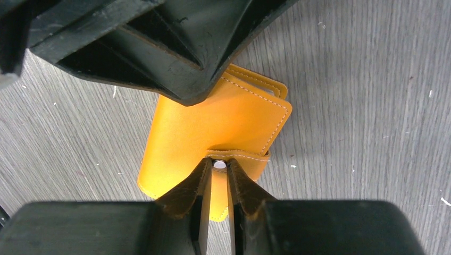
How far from the camera would you say the wallet is in centimeters?
Answer:
13.8 cm
How much do the fingers need to go left or right to get in line with the wallet in centimeters?
Answer:
right: 0.4 cm
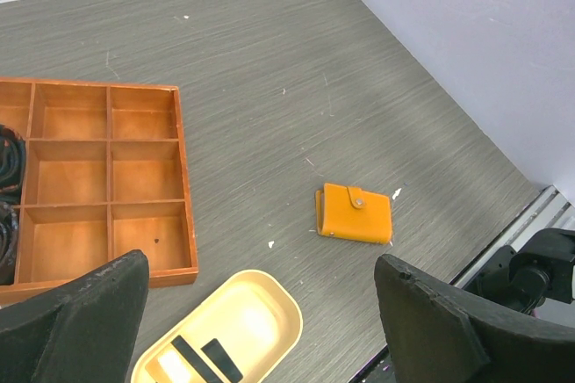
How far from the camera would you say the wallet is in centimeters?
Answer:
53.8 cm
How much do the fingers need to go left or right to get in line with the wallet in centimeters?
Answer:
right: 12.5 cm
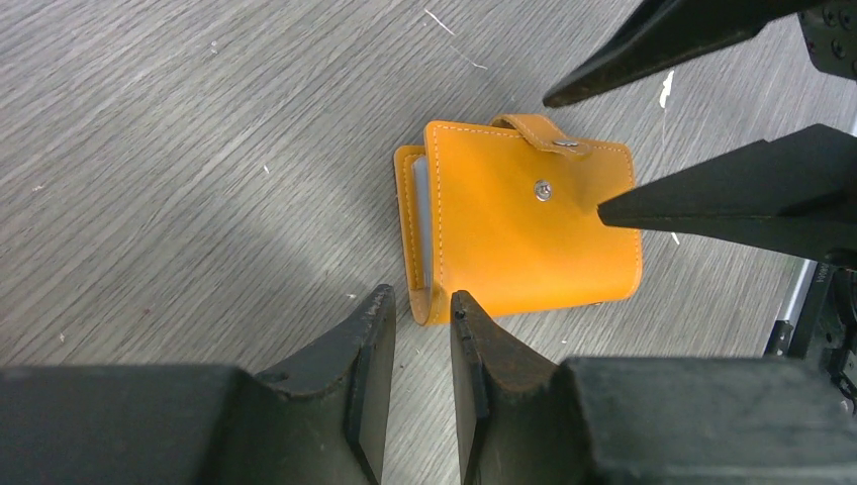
How far from the camera would you say the strap is in centimeters?
Answer:
18.1 cm
How much do the fingers need to go left or right to get in line with the strap in centimeters?
Answer:
right: 5.1 cm
